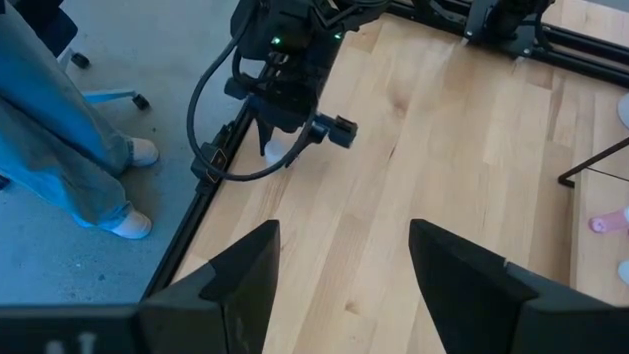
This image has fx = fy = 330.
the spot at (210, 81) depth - 1.5 m
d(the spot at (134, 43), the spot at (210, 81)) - 0.5 m
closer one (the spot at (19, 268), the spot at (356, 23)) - the spot at (356, 23)
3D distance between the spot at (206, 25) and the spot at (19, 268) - 1.4 m
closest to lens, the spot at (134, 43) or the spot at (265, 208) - the spot at (265, 208)
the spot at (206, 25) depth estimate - 1.7 m
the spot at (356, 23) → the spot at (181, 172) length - 1.2 m
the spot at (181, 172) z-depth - 1.4 m
